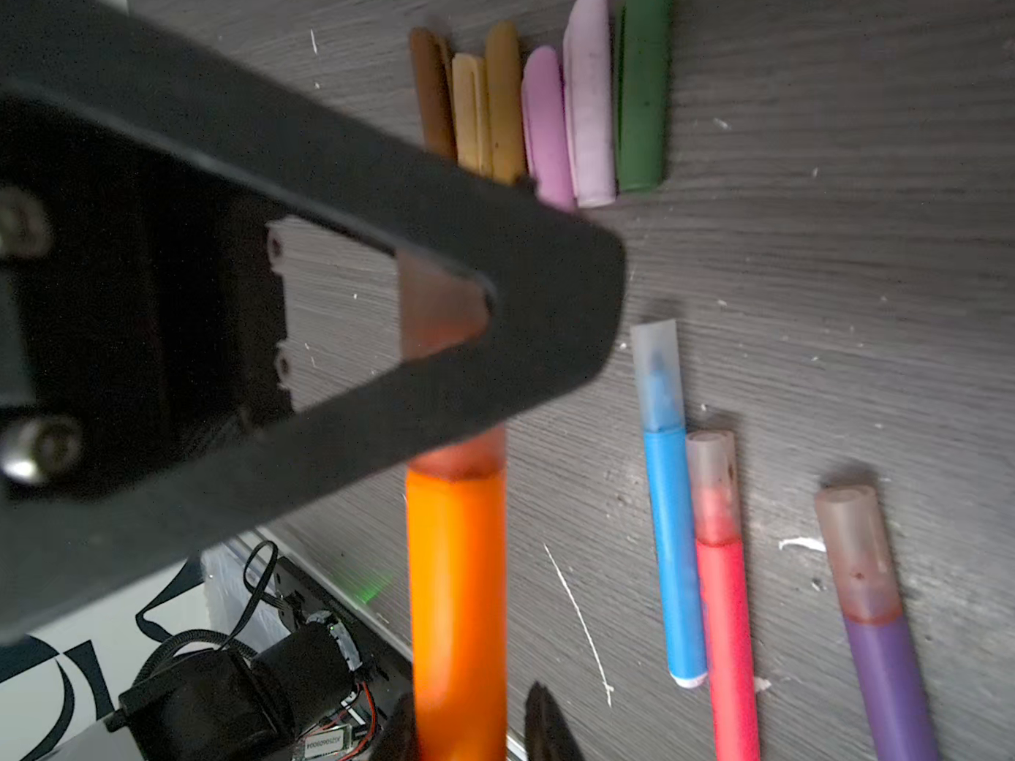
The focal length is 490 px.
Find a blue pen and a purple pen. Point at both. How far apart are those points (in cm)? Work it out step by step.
Blue pen: pixel (653, 338), depth: about 16.7 cm
Purple pen: pixel (848, 506), depth: about 14.2 cm
Gap across the image: about 6.9 cm
Depth gap = 16.7 - 14.2 = 2.5 cm
Total distance = sqrt(gap across the image^2 + depth gap^2) = sqrt(6.9^2 + 2.5^2) = 7.3 cm
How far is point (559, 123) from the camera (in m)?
0.171
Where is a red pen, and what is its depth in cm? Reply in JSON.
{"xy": [707, 444], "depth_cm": 16.5}
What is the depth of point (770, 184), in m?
0.145
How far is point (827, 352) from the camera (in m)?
0.146
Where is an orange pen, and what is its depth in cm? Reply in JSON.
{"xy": [448, 697], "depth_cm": 7.2}
